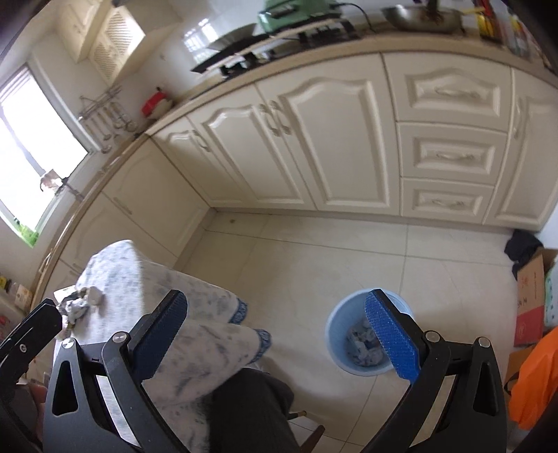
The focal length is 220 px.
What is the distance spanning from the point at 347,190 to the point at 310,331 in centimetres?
59.2

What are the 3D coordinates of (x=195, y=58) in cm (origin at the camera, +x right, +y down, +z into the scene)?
(-52.9, -114.3, 103.6)

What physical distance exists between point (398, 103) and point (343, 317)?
2.118ft

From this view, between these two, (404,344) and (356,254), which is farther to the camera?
(356,254)

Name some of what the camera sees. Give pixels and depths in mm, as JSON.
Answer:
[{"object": "floor", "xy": [314, 264], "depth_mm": 963}]

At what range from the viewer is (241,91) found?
62.2 centimetres

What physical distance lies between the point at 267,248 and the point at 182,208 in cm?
61.1

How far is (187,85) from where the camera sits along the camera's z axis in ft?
4.120

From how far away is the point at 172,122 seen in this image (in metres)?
0.867

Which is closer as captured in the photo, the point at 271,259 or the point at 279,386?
the point at 279,386

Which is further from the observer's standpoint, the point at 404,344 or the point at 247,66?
the point at 247,66

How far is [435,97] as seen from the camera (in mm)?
373

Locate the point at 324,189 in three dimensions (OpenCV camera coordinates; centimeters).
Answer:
(21.7, -16.9, 89.9)

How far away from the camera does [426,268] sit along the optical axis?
714 mm

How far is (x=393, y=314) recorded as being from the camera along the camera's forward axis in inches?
3.07

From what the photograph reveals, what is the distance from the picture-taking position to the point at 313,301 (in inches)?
33.75

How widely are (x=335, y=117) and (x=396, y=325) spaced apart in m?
0.665

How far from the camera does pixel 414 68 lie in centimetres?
34.2
